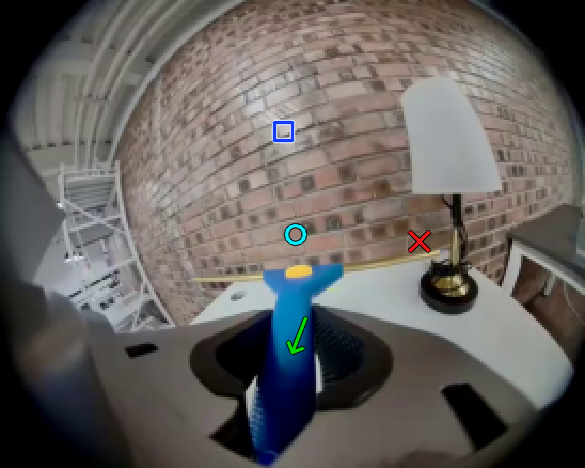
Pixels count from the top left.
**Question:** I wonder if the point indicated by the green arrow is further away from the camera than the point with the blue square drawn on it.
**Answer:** No

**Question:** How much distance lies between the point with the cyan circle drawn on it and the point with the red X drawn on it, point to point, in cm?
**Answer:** 38.7

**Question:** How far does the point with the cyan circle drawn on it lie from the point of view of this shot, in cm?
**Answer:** 43.0

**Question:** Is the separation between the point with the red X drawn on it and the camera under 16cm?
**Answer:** No

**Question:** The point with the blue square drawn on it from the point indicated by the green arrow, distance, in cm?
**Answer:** 47.4

